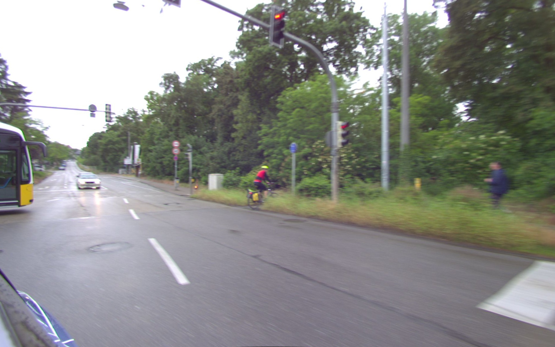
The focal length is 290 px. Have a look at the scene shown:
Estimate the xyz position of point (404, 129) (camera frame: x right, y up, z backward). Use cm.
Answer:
(802, 252, -1757)

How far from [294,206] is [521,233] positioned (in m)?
6.41

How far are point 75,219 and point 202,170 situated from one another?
74.2 feet

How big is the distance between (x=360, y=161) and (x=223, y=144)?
19.8m

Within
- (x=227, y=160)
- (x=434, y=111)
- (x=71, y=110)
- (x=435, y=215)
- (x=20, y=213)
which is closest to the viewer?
(x=435, y=215)

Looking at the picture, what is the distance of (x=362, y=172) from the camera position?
56.7 ft

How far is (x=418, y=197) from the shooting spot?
8.33 metres

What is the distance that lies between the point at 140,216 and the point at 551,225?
32.6 ft

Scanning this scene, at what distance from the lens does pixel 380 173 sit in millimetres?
17138

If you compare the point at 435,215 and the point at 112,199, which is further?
the point at 112,199

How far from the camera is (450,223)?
6.41 m

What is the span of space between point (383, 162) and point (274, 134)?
10.3m

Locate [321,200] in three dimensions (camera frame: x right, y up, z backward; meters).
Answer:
(1.66, -0.93, -9.93)

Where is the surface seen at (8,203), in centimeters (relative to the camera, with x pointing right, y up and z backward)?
(-914, -102, -997)

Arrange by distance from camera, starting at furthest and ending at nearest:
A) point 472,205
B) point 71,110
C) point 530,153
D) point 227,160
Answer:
1. point 227,160
2. point 71,110
3. point 530,153
4. point 472,205

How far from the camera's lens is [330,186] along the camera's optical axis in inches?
433

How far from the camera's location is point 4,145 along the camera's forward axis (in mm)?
9930

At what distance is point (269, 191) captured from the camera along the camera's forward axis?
12895 mm

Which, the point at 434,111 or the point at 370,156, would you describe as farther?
the point at 434,111

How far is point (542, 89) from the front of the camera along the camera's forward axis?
1536 centimetres

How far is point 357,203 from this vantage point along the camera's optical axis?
8.58 m

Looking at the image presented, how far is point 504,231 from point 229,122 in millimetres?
28969

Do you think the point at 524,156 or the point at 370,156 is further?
the point at 370,156
